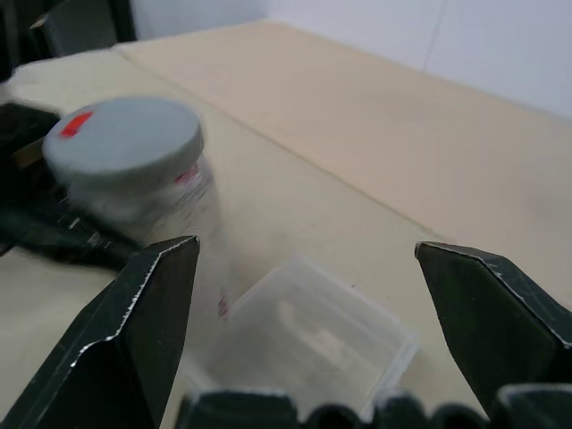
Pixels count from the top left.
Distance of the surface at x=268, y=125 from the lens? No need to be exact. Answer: 44 cm
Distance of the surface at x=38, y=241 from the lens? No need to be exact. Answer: 13 cm
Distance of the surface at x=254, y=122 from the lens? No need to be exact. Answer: 44 cm
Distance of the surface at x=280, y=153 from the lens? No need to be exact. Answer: 39 cm
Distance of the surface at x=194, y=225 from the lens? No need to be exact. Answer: 14 cm
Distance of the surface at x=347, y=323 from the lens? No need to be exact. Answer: 24 cm
